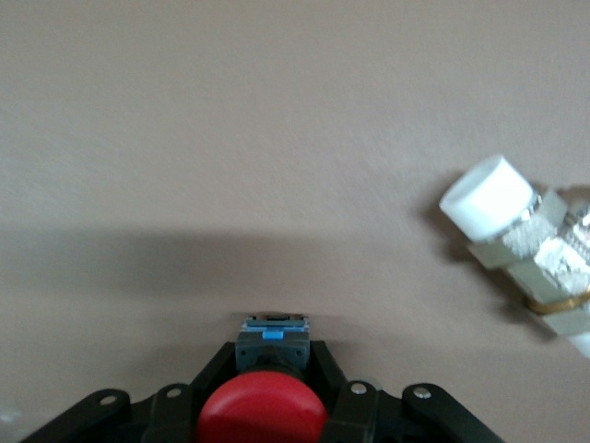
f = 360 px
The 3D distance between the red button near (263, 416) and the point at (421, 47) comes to 177 millimetres.
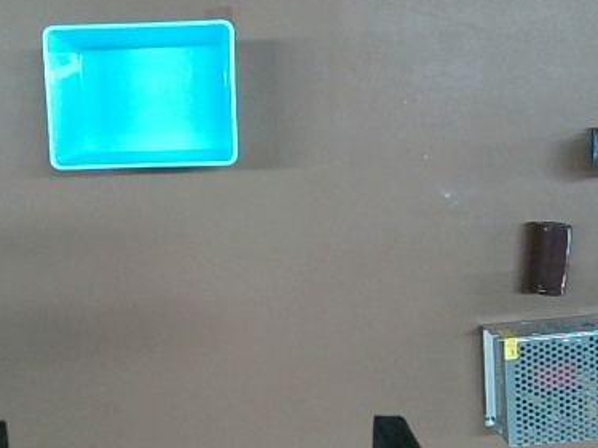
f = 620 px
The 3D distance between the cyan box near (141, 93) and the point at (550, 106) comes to 353 millimetres.
